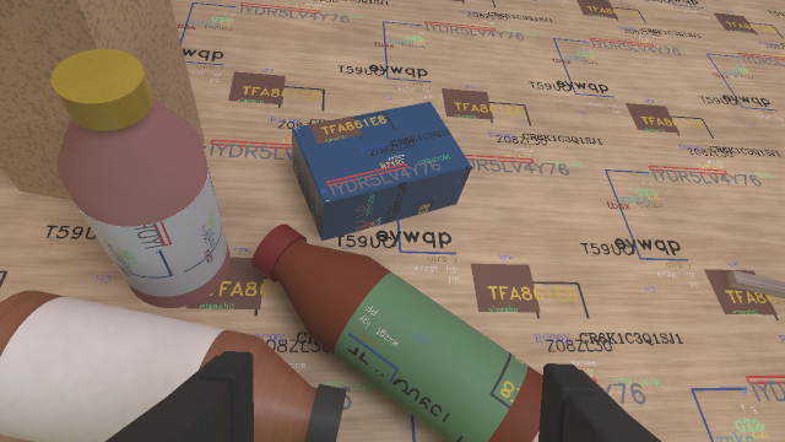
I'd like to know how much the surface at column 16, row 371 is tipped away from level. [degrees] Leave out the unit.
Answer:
22
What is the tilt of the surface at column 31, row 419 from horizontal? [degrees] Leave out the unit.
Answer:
55
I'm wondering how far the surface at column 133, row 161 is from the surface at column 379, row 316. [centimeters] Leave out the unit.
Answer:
12
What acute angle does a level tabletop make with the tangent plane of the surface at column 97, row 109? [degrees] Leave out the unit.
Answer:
89
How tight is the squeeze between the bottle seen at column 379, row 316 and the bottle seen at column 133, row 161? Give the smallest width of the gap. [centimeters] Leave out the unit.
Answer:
2
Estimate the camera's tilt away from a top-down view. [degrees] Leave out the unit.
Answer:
36
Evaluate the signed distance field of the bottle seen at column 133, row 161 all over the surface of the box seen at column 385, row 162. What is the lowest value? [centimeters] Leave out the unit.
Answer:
6
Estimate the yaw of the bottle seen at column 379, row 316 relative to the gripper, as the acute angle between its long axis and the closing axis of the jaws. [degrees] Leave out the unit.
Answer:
32
